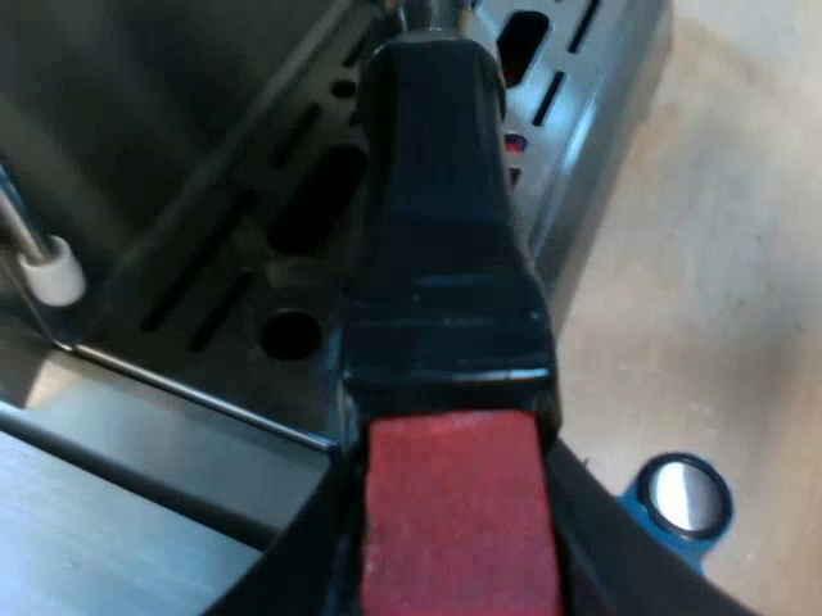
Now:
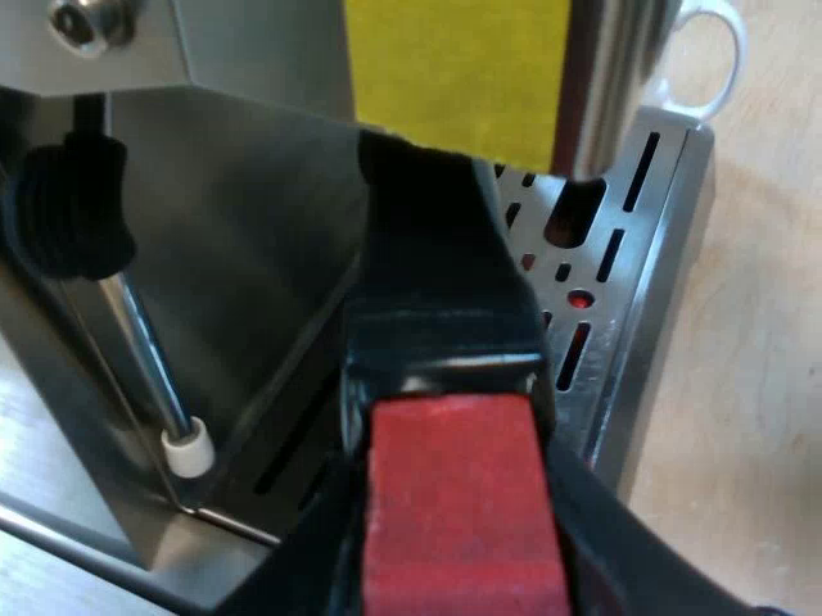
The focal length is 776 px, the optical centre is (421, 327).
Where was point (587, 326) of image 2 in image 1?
[518, 171]
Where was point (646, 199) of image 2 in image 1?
[592, 44]
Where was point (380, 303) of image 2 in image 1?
moved
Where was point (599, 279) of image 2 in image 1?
[535, 123]
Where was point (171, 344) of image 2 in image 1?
[20, 146]
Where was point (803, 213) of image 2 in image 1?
[765, 78]
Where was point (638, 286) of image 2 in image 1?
[579, 133]
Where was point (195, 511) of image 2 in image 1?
[73, 348]
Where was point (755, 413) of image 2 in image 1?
[696, 278]
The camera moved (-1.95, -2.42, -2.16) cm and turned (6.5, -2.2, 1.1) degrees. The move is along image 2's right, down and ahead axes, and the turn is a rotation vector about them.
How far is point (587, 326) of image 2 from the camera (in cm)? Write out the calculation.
Same point in image 1: (518, 171)
Lens distortion: small
Corrected for the turn = (518, 171) rotated by (-6.5, 2.2, -1.1) degrees = (544, 258)
Shift in y = 258 − 326 = -68 px
Pixels from centre = 258 − 327 = -69 px
Depth = (focal length × move down − pixels from centre × move ahead) ÷ shift = (776 × (-2.42) − (-69) × (-2.16)) ÷ (-68) = (-1877.92 − 149.04) ÷ (-68) = -2026.96 ÷ (-68) = 29.8 cm
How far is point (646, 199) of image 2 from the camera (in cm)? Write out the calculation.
Same point in image 1: (592, 44)
Lens distortion: small
Corrected for the turn = (592, 44) rotated by (-6.5, 2.2, -1.1) degrees = (613, 135)
Shift in y = 135 − 199 = -64 px
Pixels from centre = 135 − 327 = -192 px
Depth = (focal length × move down − pixels from centre × move ahead) ÷ shift = (776 × (-2.42) − (-192) × (-2.16)) ÷ (-64) = (-1877.92 − 414.72) ÷ (-64) = -2292.64 ÷ (-64) = 35.8 cm
